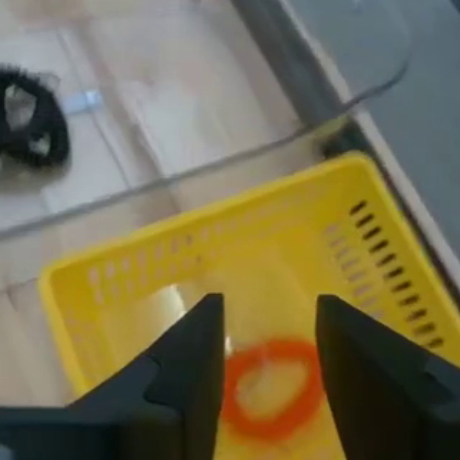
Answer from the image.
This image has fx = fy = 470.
Would a gripper entering from the left border of the photo reach the yellow tray at <396, 300> sooner than one entering from the right border? -> no
Is the strip of image to the left of the yellow tray at <396, 300> wider than the strip to its right? -> yes
